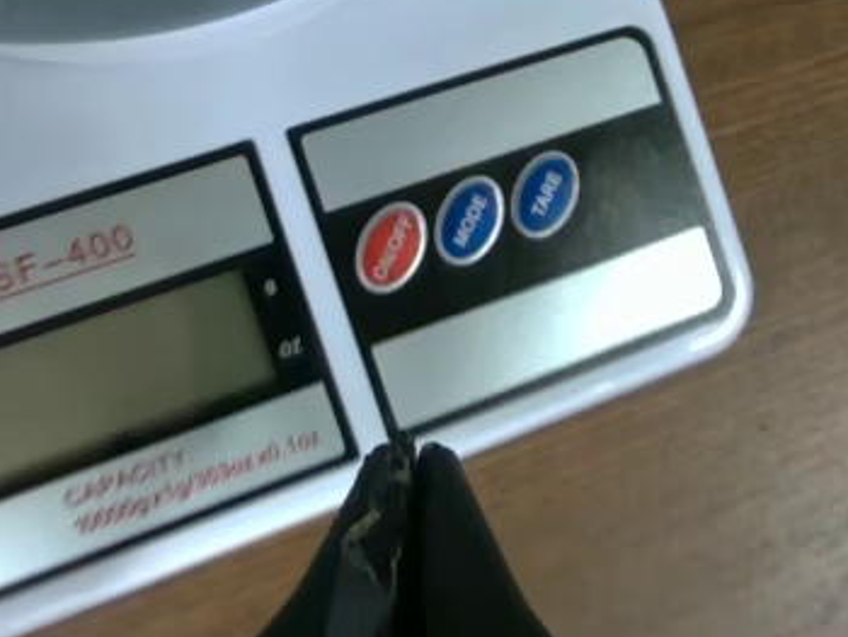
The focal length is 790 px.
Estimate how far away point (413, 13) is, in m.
0.139
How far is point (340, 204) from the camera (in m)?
0.134
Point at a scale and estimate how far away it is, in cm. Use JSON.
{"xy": [321, 224], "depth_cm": 13.3}
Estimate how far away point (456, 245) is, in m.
0.137
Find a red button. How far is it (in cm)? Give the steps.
Position in the image: (391, 248)
Opposite edges: (377, 291), (406, 203)
Size in pixels = sqrt((406 - 377)^2 + (291 - 203)^2) = 93 px
Real size: about 1.6 cm
Distance = focal length * real size / size in pixels = 790 * 1.6 / 93 = 13.6 cm
